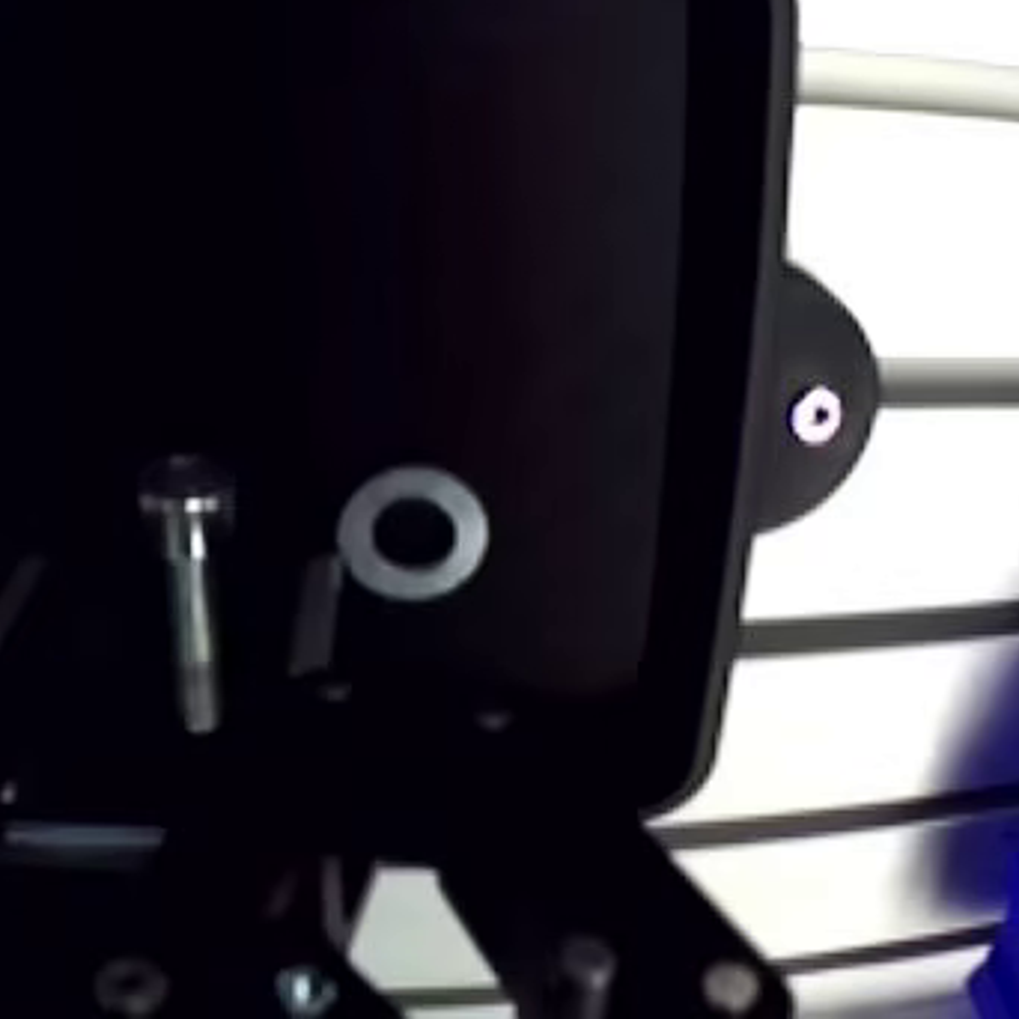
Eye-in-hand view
How far is the bolt near (x=186, y=487) from me, looking through this camera in m? Answer in JSON. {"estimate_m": 0.166}
What does the washer near (x=409, y=484) measure across in m? Answer in JSON. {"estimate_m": 0.023}
I'd like the distance from the camera to the washer near (x=409, y=484). (in m) Answer in JSON. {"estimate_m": 0.175}
